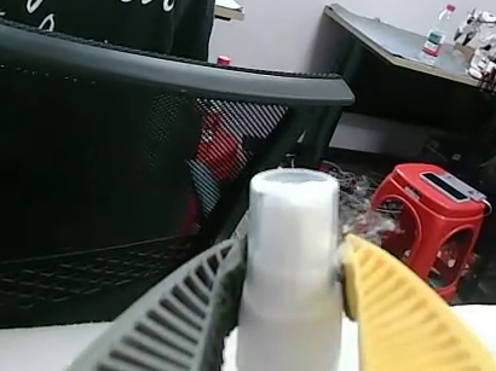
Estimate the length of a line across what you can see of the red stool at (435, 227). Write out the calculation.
Physical span ≈ 36.3 cm
Opposite edges: (376, 188), (472, 252)
Apparent span = √((472 − 376)² + (252 − 188)²) = 115 px
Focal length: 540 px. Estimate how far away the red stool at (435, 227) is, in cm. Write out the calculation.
Depth = focal length × physical span ÷ apparent span = 540 × 36.3 ÷ 115 = 170.5 cm
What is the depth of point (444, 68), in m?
1.913
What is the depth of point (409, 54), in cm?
187.7
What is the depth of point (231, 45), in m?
2.050
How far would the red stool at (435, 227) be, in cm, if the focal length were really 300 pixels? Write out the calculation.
Depth = focal length × physical span ÷ apparent span = 300 × 36.3 ÷ 115 = 94.7 cm
